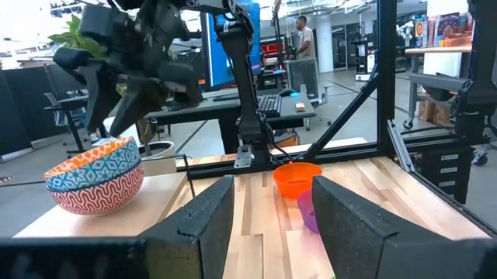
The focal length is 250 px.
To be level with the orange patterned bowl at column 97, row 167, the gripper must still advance 18 centimeters.
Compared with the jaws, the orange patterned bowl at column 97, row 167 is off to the left.
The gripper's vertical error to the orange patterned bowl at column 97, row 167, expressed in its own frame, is 8 centimeters down.
